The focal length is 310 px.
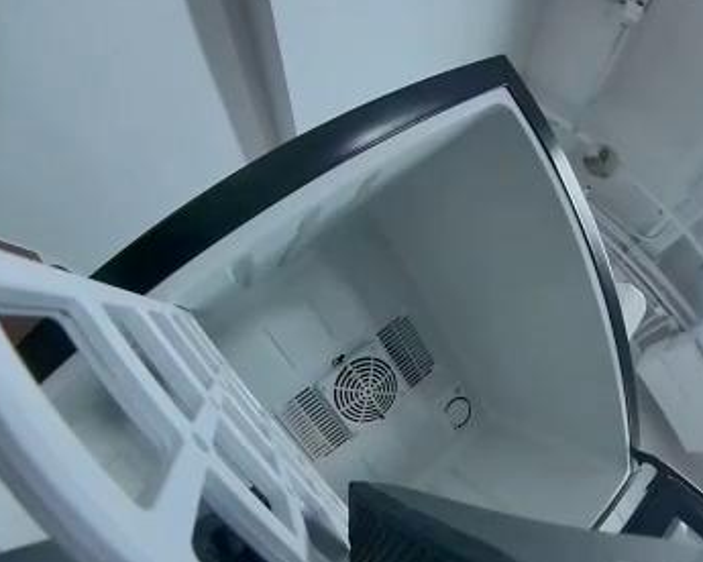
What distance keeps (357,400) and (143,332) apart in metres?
0.299

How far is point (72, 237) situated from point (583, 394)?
1195 mm

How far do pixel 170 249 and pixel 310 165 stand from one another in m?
0.068

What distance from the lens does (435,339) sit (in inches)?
14.98

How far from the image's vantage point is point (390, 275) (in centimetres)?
36.4

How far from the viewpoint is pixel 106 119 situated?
62.9 cm

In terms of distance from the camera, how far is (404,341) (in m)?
0.367

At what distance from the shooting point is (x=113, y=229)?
2.704ft

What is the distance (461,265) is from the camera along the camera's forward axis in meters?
0.300

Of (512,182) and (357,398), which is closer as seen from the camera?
(512,182)

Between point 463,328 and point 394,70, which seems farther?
point 394,70

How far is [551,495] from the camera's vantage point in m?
0.252

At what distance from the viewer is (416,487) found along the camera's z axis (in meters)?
0.355

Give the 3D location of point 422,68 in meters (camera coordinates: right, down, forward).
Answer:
(0.292, -0.840, 1.133)

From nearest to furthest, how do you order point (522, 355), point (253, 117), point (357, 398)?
point (522, 355), point (357, 398), point (253, 117)

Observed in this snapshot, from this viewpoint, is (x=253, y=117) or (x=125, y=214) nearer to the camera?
(x=125, y=214)

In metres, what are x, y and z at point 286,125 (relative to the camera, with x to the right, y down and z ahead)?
(-0.196, -0.505, 0.948)

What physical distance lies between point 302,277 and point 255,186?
8.29 inches

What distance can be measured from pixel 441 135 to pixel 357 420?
0.997 feet

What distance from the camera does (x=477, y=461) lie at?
348 millimetres

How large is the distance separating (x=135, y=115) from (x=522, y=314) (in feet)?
3.148

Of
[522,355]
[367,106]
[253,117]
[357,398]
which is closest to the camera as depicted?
[367,106]

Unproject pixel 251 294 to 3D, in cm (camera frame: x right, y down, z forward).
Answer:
(-10.4, 1.2, 31.1)
